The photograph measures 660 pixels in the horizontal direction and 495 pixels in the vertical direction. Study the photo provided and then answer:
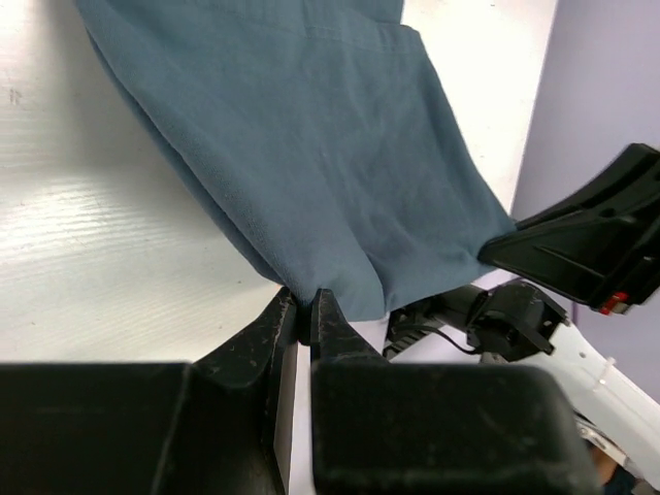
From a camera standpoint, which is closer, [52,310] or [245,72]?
[52,310]

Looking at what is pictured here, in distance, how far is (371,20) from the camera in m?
0.314

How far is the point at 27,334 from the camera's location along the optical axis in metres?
0.218

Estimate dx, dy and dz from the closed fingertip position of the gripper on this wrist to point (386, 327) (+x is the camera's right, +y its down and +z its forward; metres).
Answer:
(0.084, 0.077, 0.350)

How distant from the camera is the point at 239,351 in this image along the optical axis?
3.45 inches

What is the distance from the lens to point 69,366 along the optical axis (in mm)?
35

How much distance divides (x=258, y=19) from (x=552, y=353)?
0.429 meters

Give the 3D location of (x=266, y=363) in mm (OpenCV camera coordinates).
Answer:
(-11, 22, 80)

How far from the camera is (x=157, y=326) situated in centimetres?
27.3

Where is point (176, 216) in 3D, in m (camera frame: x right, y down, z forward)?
(-0.093, -0.023, 0.258)

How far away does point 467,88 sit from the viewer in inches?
18.22

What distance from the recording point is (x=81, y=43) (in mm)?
195

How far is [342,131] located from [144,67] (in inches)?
6.05

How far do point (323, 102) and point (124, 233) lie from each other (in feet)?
0.532

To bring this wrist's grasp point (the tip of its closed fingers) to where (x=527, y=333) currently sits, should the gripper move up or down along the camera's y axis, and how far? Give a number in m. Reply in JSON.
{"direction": "down", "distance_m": 0.072}

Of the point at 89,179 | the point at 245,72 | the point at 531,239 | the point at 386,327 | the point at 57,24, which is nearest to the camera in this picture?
the point at 57,24

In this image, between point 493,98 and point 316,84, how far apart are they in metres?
0.330

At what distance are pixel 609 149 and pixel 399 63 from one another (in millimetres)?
457

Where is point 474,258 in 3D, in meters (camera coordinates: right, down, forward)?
(0.106, 0.005, 0.281)

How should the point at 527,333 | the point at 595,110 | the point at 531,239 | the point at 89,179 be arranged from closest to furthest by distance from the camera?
the point at 89,179 → the point at 531,239 → the point at 527,333 → the point at 595,110

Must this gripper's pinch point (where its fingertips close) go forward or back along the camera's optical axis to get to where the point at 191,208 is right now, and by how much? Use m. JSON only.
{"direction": "forward", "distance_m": 0.115}

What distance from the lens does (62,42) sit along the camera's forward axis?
0.620 ft

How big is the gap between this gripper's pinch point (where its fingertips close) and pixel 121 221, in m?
0.145

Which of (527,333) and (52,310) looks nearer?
(52,310)

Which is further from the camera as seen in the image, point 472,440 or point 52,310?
point 52,310

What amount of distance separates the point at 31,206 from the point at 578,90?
704mm

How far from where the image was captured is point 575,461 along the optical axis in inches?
1.18
